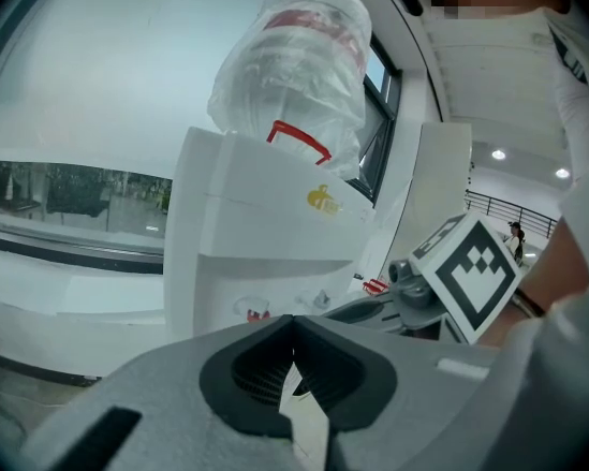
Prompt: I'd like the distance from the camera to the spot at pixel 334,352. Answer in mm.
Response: I'd say 63 millimetres.

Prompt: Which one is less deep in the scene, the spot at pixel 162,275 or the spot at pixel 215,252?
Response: It's the spot at pixel 215,252.

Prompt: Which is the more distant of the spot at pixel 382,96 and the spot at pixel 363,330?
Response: The farther one is the spot at pixel 382,96.

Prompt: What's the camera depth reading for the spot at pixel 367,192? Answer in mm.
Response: That's 1267 millimetres.

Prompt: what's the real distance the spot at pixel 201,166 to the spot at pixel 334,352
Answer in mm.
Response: Straight line: 140 millimetres.

